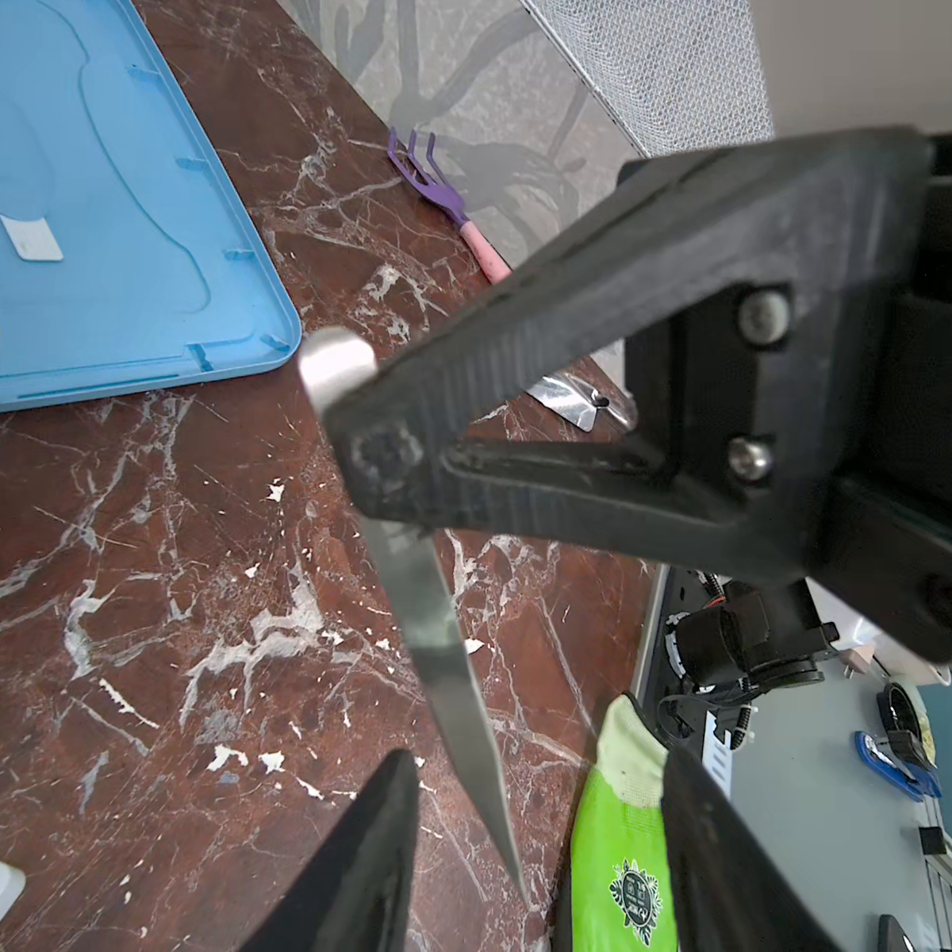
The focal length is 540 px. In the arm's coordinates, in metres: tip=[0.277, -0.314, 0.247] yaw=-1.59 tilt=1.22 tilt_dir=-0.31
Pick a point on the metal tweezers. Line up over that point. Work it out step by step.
Metal tweezers: at (335, 362)
Spot straight below the gripper: (211, 866)
Error right in the image ≈ -0.056 m (as if seen from straight overhead; perspective puts the point's pixel right of the landing spot)
Error up in the image ≈ 0.041 m
Image right, in the arm's axes = (cos(yaw), sin(yaw)) = (cos(-1.59), sin(-1.59)) = (-0.019, -1.000)
Image up, in the arm's axes = (-sin(yaw), cos(yaw)) = (1.000, -0.019)
Move = error right × image right + error up × image up = -0.056 × (-0.019, -1.000) + 0.041 × (1.000, -0.019) = (0.042, 0.055) m
Goal = tip + move = (0.277, -0.314) + (0.042, 0.055) = (0.319, -0.259) m
Distance to move = √(0.042² + 0.055²) = 0.069 m
Lined up already (within 0.02 m)? 0.069 ≥ 0.02, so no
